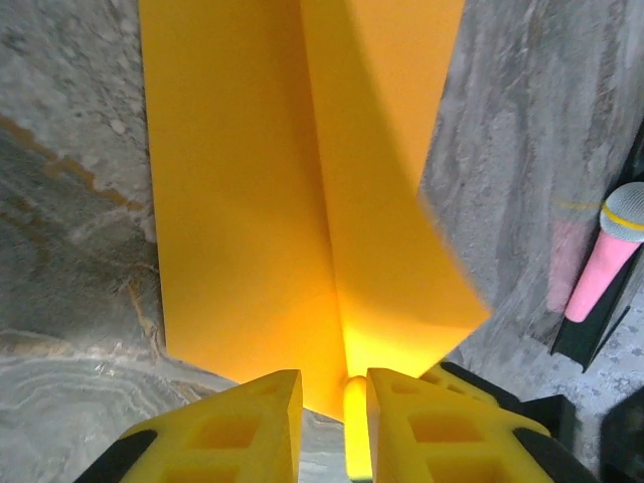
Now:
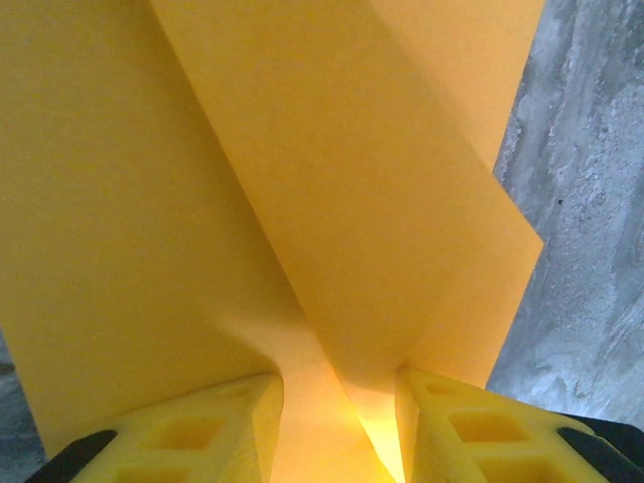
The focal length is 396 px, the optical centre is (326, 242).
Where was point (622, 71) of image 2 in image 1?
[500, 100]
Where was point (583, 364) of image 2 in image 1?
[475, 340]
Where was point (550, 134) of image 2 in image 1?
[458, 130]
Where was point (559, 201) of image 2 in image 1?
[462, 184]
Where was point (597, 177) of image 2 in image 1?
[486, 173]
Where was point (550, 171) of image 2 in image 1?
[457, 158]
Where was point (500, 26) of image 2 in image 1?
[432, 47]
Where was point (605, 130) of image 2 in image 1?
[490, 138]
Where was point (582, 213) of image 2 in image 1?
[476, 199]
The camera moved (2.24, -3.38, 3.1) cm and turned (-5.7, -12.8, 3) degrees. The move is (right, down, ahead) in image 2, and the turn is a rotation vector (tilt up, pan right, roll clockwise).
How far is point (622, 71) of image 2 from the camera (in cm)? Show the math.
In image 1: (500, 100)
Lens distortion: small
With the camera's turn undone = (500, 100) rotated by (5.7, 12.8, -3) degrees = (621, 16)
Shift in y = 16 − 71 = -55 px
Pixels from centre = 16 − 242 = -226 px
Depth = (focal length × move down − pixels from centre × move ahead) ÷ shift = (396 × (-3.38) − (-226) × 3.1) ÷ (-55) = (-1338.48 − (-700.6)) ÷ (-55) = -637.88 ÷ (-55) = 11.6 cm
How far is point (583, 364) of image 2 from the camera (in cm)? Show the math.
In image 1: (475, 340)
Lens distortion: small
With the camera's turn undone = (475, 340) rotated by (5.7, 12.8, -3) degrees = (588, 297)
Shift in y = 297 − 364 = -67 px
Pixels from centre = 297 − 242 = 55 px
Depth = (focal length × move down − pixels from centre × move ahead) ÷ shift = (396 × (-3.38) − 55 × 3.1) ÷ (-67) = (-1338.48 − 170.5) ÷ (-67) = -1508.98 ÷ (-67) = 22.5 cm
